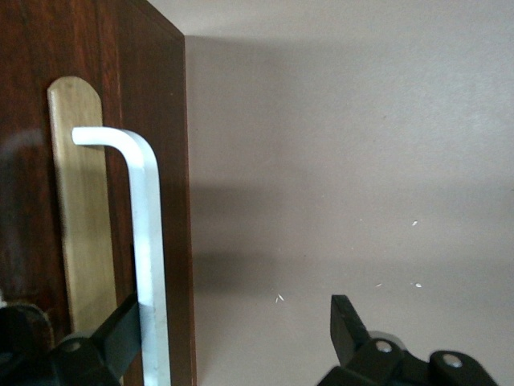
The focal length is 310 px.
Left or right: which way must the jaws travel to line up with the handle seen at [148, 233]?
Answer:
left
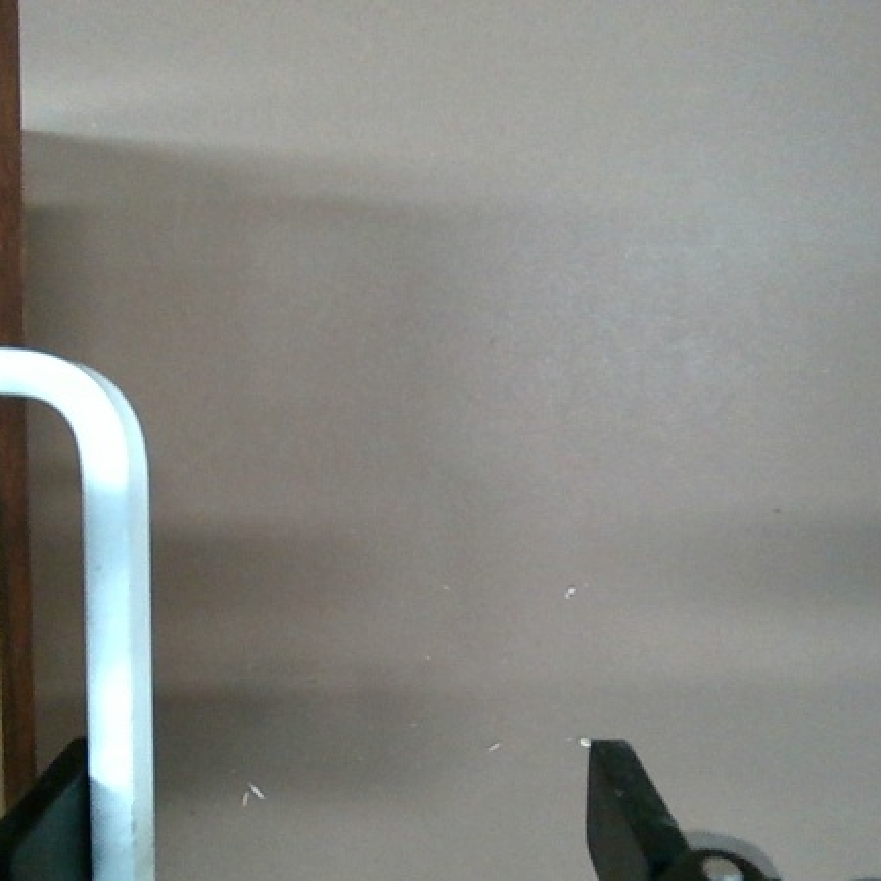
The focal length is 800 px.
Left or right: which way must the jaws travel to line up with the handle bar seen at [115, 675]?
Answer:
left
